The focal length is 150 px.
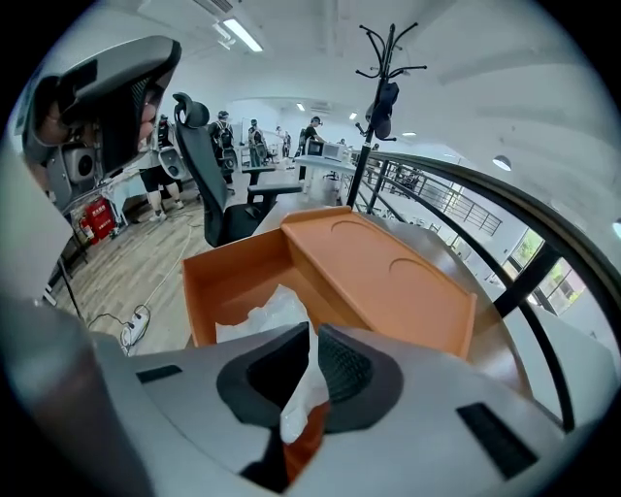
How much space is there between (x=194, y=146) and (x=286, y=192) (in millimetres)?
525

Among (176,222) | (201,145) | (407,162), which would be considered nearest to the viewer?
(201,145)

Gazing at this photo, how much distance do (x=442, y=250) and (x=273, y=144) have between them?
5.95m

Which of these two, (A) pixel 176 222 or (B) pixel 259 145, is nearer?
(A) pixel 176 222

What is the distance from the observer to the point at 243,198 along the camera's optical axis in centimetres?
236.1

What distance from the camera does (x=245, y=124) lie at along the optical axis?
382.3 cm

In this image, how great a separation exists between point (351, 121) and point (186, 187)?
205.46 inches

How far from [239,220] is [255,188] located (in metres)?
0.37

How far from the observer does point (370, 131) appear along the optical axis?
0.62 metres

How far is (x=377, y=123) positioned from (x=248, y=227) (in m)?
0.92

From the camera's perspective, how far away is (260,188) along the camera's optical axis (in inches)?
23.19

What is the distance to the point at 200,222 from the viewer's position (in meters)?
1.59

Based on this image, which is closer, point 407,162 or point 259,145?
point 407,162

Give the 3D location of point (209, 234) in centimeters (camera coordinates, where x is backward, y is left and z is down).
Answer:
(-76.5, 61.0, -10.4)

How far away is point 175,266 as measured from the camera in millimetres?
1038

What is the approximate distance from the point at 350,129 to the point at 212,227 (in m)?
5.57

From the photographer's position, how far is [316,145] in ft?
7.49

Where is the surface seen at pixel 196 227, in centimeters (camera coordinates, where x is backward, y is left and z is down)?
(-151.5, 141.2, -29.8)

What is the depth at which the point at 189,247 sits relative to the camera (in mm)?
1254

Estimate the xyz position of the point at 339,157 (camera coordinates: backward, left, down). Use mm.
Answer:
(-2270, -467, -1633)

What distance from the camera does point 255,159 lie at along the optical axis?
3.95 meters

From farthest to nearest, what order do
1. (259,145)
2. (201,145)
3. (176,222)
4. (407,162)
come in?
1. (259,145)
2. (176,222)
3. (407,162)
4. (201,145)
